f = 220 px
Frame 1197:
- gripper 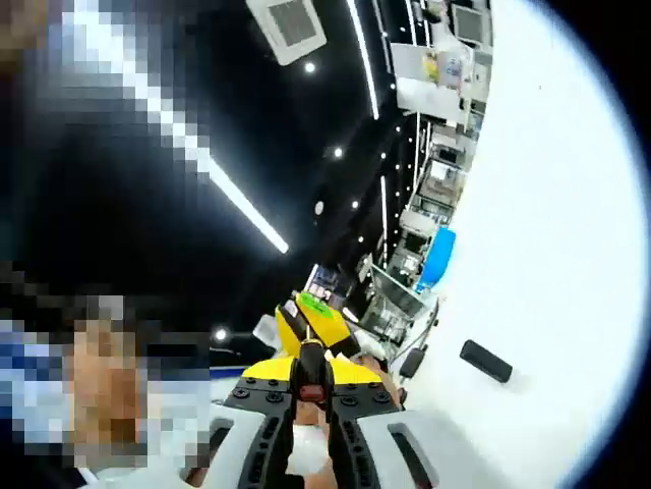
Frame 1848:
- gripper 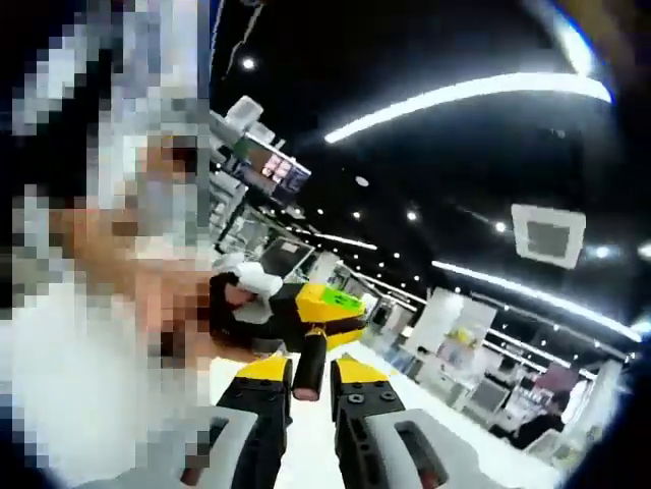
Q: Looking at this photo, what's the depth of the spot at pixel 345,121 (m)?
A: approximately 2.63 meters
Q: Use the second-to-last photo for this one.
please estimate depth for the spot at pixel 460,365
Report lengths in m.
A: approximately 0.22 meters
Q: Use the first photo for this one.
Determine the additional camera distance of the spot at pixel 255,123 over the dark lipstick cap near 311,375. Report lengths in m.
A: approximately 1.99 meters
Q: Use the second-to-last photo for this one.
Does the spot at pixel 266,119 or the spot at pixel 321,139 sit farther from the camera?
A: the spot at pixel 321,139
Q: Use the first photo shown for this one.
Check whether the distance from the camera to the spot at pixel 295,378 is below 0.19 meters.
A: yes
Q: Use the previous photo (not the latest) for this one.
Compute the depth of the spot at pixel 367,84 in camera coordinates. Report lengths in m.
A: approximately 3.02 meters
